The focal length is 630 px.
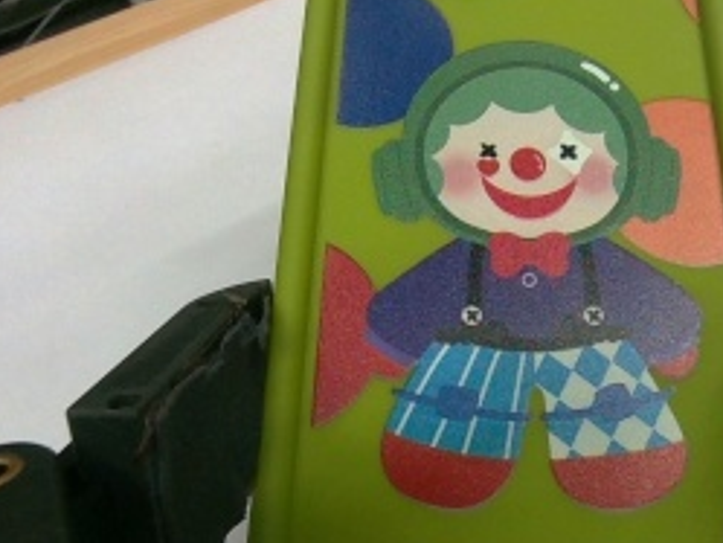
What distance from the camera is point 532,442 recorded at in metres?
0.08

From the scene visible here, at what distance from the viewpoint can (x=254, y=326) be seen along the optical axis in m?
0.09

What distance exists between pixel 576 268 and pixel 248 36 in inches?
11.07

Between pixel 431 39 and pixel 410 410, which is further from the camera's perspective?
pixel 431 39

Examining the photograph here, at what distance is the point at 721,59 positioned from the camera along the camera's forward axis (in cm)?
9.2

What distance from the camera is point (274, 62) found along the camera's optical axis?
0.31 metres

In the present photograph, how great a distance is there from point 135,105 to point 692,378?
283 mm

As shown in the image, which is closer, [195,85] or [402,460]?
[402,460]

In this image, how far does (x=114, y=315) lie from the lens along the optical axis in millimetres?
224

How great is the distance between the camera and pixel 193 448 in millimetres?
69

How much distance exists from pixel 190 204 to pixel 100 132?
0.07 metres

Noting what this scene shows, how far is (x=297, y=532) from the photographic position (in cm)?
7.9

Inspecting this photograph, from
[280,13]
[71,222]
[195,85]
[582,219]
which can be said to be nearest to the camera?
[582,219]

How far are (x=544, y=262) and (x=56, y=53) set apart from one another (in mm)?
381

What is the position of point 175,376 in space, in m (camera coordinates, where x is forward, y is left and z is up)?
(0.071, 0.020, -0.011)

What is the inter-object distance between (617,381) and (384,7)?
0.07 meters

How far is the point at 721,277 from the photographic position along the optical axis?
0.266ft

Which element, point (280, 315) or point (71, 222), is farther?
point (71, 222)

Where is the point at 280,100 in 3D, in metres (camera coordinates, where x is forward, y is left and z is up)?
(0.286, 0.034, 0.074)

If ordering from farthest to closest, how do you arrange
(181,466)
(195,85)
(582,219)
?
1. (195,85)
2. (582,219)
3. (181,466)

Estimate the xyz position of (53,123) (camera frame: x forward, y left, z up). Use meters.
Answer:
(0.308, 0.135, 0.065)

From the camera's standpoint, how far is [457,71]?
0.326 feet
